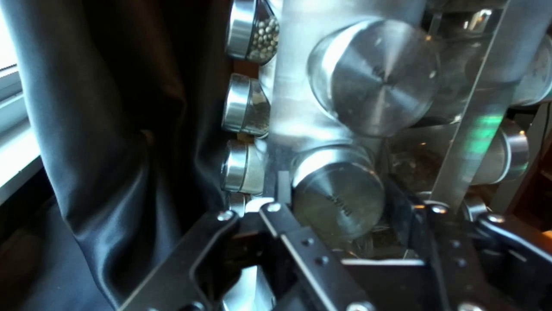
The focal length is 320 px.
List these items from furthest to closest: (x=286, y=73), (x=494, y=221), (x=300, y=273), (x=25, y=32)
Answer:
(x=25, y=32), (x=286, y=73), (x=494, y=221), (x=300, y=273)

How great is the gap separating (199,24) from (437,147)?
0.841 ft

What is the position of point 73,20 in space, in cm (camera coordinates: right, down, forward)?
(-13.7, -9.2, 21.3)

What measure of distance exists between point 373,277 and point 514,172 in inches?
6.62

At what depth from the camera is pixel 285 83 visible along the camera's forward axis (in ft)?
0.597

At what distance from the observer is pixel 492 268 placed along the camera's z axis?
11.6 cm

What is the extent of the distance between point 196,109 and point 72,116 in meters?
0.126

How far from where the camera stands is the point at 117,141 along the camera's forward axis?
0.277 meters

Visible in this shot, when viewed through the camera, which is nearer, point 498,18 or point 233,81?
point 498,18

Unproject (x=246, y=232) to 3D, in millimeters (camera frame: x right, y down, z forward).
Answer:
(-12, 28, 116)

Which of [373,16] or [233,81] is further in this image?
[233,81]

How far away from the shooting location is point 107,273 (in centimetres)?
23.5

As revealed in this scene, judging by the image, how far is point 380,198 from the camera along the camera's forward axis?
0.508 ft

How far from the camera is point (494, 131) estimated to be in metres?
0.188

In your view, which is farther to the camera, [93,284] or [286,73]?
[93,284]

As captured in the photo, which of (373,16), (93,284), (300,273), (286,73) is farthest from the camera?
(93,284)

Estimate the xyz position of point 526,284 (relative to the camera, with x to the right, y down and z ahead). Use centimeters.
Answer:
(8.3, 4.2, 10.6)

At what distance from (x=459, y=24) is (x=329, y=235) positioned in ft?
0.478

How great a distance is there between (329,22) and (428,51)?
51 millimetres

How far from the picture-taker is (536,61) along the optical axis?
0.175 metres

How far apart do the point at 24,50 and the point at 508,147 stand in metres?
0.318

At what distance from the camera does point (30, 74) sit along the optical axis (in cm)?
21.6

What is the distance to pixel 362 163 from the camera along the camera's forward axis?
0.152m
